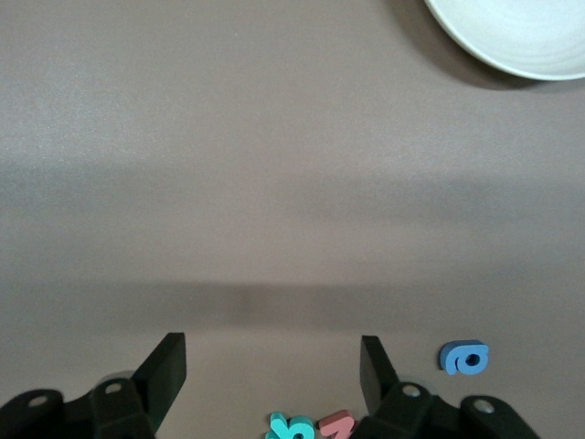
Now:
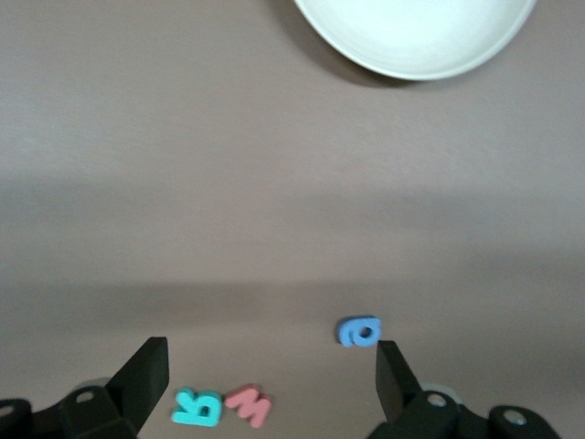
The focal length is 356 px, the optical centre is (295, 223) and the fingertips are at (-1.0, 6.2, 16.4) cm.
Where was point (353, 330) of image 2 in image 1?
[458, 356]
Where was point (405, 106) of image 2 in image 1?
[528, 109]
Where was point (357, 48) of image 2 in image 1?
[481, 45]
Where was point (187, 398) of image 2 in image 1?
[282, 425]
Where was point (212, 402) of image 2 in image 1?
[306, 430]
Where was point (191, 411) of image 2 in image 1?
[284, 438]
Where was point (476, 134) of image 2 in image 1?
out of view
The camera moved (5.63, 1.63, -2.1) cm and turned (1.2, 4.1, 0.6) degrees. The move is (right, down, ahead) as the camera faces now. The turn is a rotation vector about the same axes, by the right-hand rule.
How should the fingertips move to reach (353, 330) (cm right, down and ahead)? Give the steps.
In image 1: (458, 356)
Lens distortion: small
Corrected for the turn = (458, 356) rotated by (-1.2, -4.1, -0.6) degrees = (431, 359)
Parallax in x = 431 - 353 = 78 px
Pixels from centre = 431 - 295 = 136 px
Depth = (focal length * move right - pixels from centre * move ahead) / parallax = (356 * 5.63 - 136 * (-2.1)) / 78 = (2004.28 - (-285.6)) / 78 = 2289.88 / 78 = 29.4 cm
Right of the camera = (x - centre x) * depth / focal length = (353 - 295) * 29.4 / 356 = 4.8 cm
Down from the camera = (y - centre y) * depth / focal length = (330 - 223) * 29.4 / 356 = 8.8 cm
Offset = (right, down, depth) - fingertips = (4.8, 8.8, 29.4) - (-1.0, 6.2, 16.4) = (5.8, 2.6, 13.0) cm
If I closed now, would that point be between the fingertips? no
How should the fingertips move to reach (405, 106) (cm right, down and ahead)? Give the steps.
In image 1: (528, 109)
Lens distortion: small
Corrected for the turn = (528, 109) rotated by (-1.2, -4.1, -0.6) degrees = (491, 120)
Parallax in x = 491 - 405 = 86 px
Pixels from centre = 491 - 295 = 196 px
Depth = (focal length * move right - pixels from centre * move ahead) / parallax = (356 * 5.63 - 196 * (-2.1)) / 86 = (2004.28 - (-411.6)) / 86 = 2415.88 / 86 = 28.1 cm
Right of the camera = (x - centre x) * depth / focal length = (405 - 295) * 28.1 / 356 = 8.7 cm
Down from the camera = (y - centre y) * depth / focal length = (106 - 223) * 28.1 / 356 = -9.2 cm
Offset = (right, down, depth) - fingertips = (8.7, -9.2, 28.1) - (-1.0, 6.2, 16.4) = (9.7, -15.4, 11.7) cm
If I closed now, would that point be between the fingertips? no
